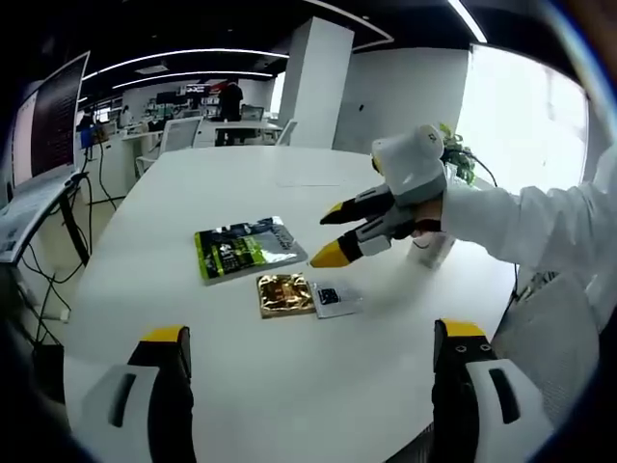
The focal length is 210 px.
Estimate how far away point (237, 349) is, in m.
0.173
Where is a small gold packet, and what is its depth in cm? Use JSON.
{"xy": [285, 296], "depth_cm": 24.2}
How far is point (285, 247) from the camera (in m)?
0.322
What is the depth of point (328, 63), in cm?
224.3
